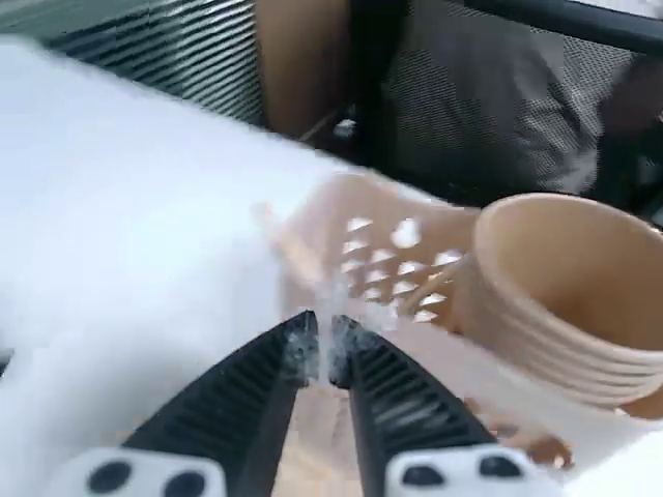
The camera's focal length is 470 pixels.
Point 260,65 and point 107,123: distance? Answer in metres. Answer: Around 0.766 metres
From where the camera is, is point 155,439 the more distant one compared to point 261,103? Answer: Nope
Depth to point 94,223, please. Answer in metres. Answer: Around 0.380 metres
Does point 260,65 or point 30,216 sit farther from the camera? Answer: Point 260,65
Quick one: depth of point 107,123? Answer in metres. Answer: Around 0.478 metres
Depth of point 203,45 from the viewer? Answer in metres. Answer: Around 1.023 metres
